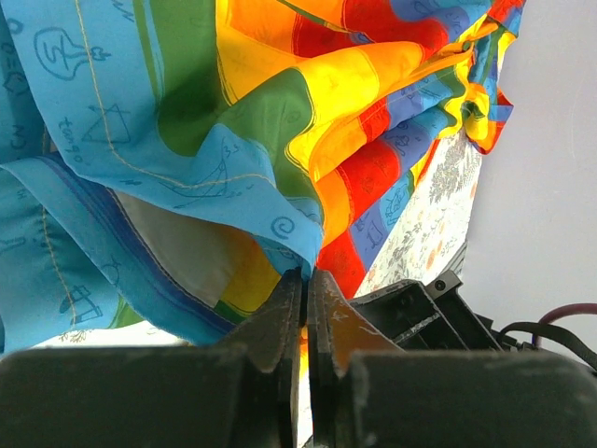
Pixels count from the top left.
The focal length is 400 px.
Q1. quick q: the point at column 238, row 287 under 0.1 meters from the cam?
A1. no

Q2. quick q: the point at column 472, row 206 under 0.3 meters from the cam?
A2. no

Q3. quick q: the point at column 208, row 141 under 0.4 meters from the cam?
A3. yes

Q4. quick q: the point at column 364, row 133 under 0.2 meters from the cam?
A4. no

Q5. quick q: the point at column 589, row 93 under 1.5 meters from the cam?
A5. yes

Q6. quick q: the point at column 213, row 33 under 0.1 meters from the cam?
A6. no

